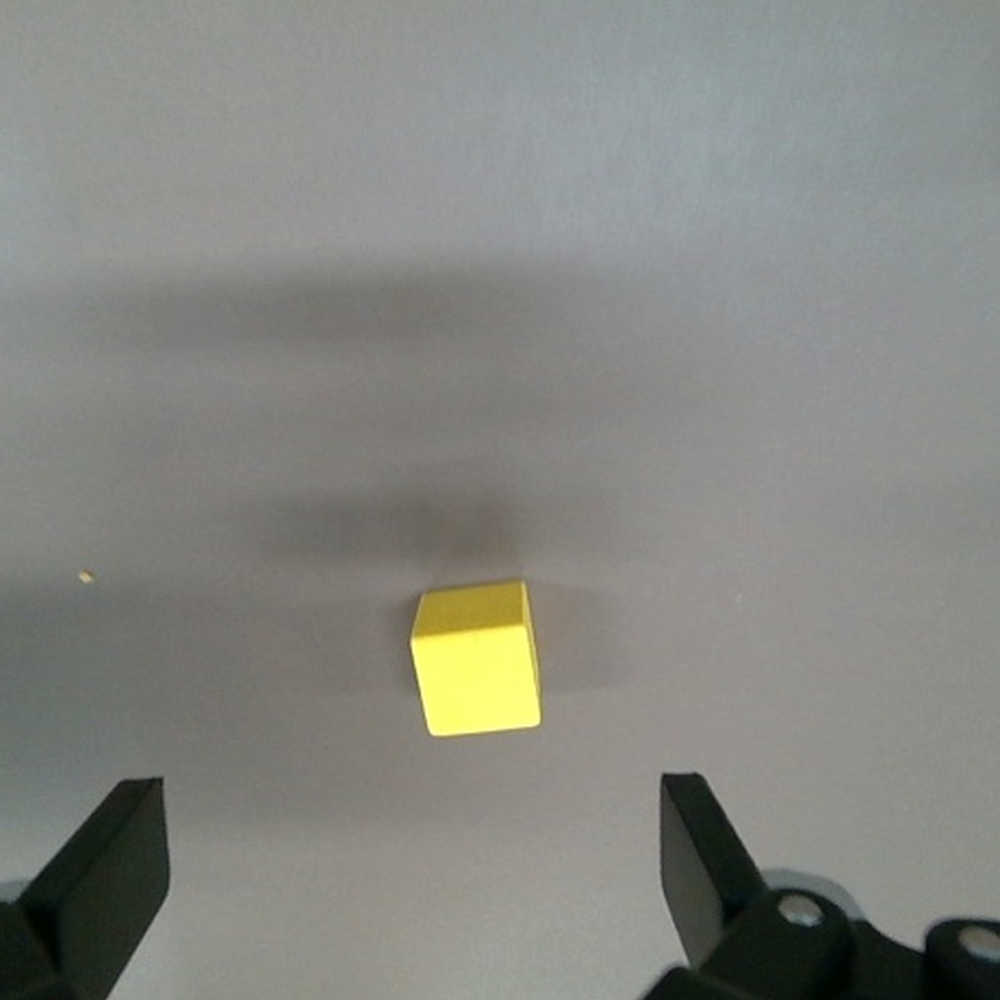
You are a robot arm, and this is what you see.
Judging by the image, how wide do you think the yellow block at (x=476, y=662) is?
About 5.5 centimeters.
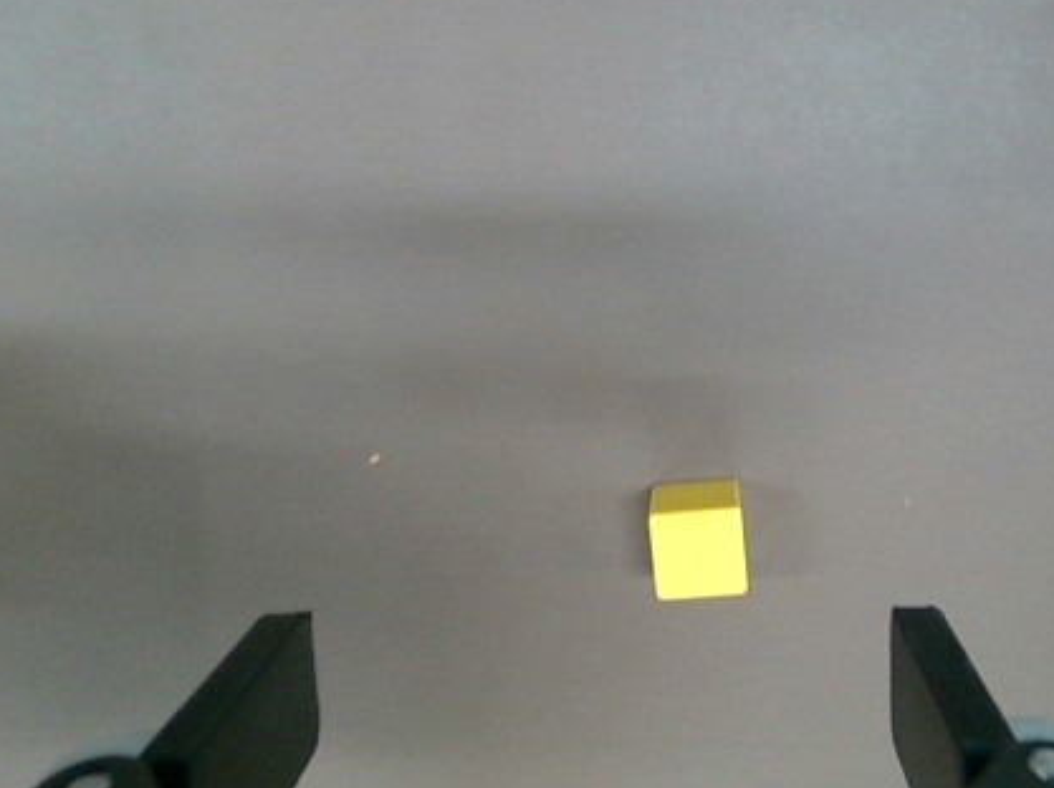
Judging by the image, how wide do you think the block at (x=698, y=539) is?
About 5.3 centimeters.
